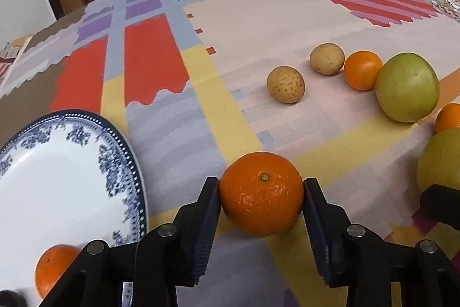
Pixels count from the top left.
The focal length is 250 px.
nearest pick (the orange, the blue-and-white plate): orange
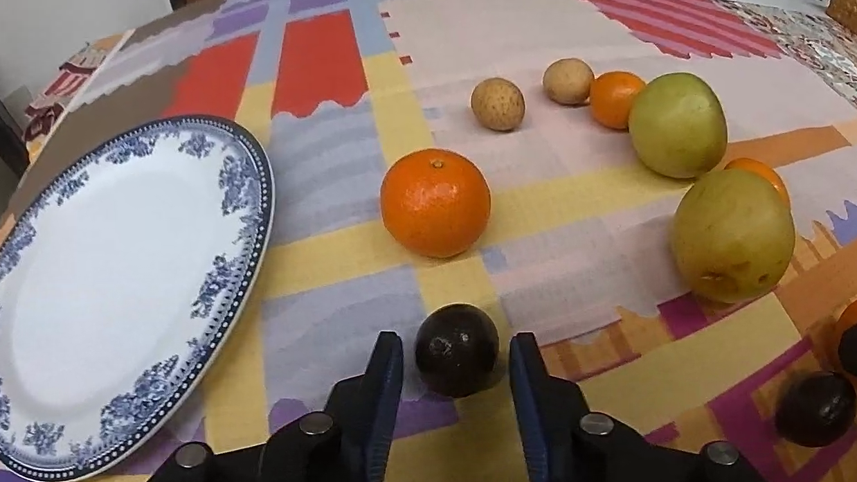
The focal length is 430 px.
nearest pick (the small dark fruit, the blue-patterned plate): small dark fruit
